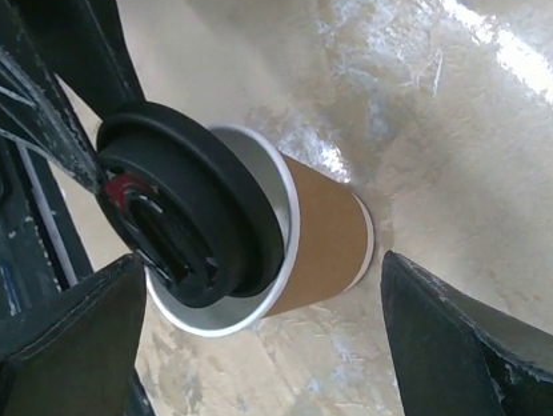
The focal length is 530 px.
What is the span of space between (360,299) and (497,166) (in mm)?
95

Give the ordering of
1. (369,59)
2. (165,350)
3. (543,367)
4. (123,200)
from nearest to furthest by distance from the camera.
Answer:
(543,367), (123,200), (369,59), (165,350)

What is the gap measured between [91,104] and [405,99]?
0.506ft

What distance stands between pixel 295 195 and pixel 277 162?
0.015 m

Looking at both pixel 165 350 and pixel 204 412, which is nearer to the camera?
pixel 204 412

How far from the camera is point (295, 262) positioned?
19.0cm

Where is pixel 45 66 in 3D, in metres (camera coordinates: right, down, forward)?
(-0.075, -0.046, 0.168)

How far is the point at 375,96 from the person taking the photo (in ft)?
0.920

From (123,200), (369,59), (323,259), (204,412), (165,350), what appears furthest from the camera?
(165,350)

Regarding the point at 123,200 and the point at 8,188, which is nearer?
the point at 123,200

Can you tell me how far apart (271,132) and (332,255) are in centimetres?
12.1

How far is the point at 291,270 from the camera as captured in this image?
189mm

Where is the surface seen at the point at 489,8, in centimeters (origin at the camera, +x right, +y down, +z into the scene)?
(10.2, -9.5, 24.9)

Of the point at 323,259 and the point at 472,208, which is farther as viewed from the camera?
the point at 472,208

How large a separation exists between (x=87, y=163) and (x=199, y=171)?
44 mm

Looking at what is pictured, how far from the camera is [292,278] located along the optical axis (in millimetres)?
194

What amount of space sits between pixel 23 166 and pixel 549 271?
0.447m

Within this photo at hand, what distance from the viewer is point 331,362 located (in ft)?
0.929

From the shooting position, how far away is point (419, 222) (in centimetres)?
26.1

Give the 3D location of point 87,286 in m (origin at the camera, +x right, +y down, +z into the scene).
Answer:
(-0.042, 0.017, 0.114)

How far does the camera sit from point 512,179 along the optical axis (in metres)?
0.237

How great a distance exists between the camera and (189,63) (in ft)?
1.198

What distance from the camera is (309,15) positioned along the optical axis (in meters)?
0.309
